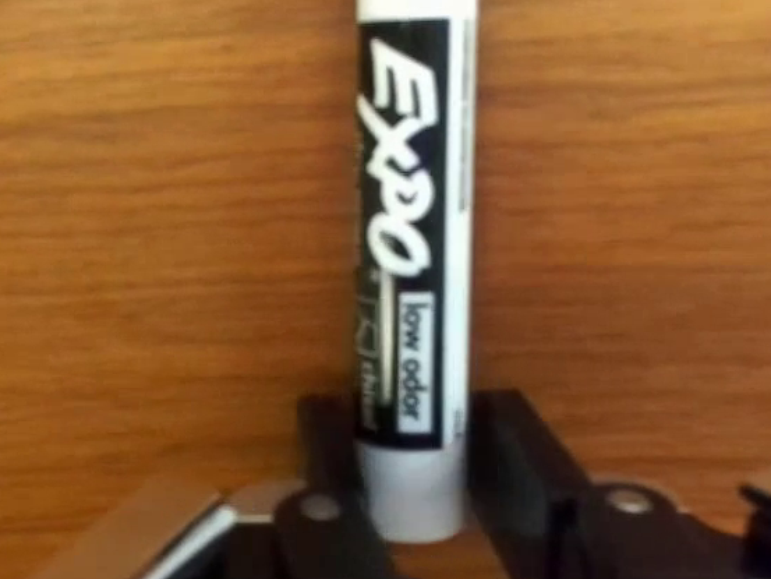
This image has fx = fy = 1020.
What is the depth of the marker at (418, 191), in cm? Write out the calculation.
Real span ≈ 1.6 cm
Endpoints: (360, 191), (470, 192)
Apparent span = √((470 − 360)² + (192 − 191)²) = 110 px
Depth = focal length × real span ÷ apparent span = 1020 × 1.6 ÷ 110 = 14.8 cm
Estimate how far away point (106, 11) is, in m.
0.168
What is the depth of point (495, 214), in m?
0.172
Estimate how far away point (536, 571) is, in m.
0.133
